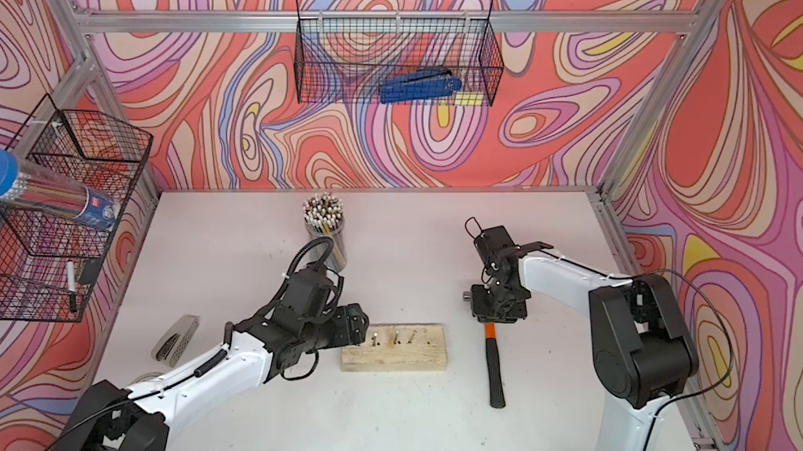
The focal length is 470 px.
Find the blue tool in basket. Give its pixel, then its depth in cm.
(442, 83), 87.9 cm
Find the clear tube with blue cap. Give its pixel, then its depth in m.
(0, 172), 0.626 m
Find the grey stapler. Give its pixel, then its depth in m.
(171, 343), 0.926 m
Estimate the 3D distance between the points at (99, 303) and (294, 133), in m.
0.57
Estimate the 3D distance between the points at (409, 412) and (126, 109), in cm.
89.2
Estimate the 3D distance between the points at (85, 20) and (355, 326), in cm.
76.3
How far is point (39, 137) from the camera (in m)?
0.78
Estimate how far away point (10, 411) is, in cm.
76.0
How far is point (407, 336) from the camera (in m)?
0.92
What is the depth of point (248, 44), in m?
0.97
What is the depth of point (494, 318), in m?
0.90
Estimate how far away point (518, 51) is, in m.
0.99
